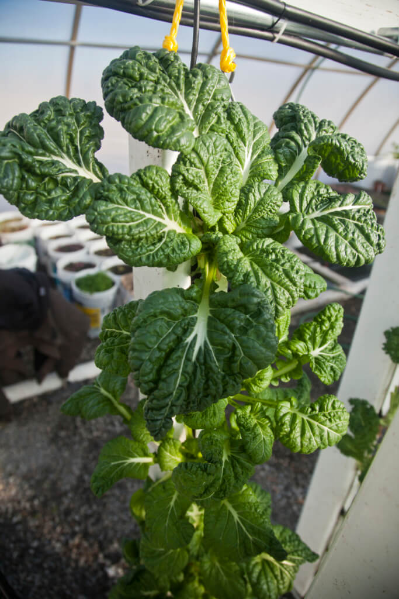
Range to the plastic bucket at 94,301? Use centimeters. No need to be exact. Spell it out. two hundred sixty-eight centimetres
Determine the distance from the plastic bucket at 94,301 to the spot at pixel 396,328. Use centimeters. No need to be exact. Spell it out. one hundred sixty-seven centimetres
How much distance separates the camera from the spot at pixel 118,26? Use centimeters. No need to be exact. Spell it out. two hundred sixty centimetres
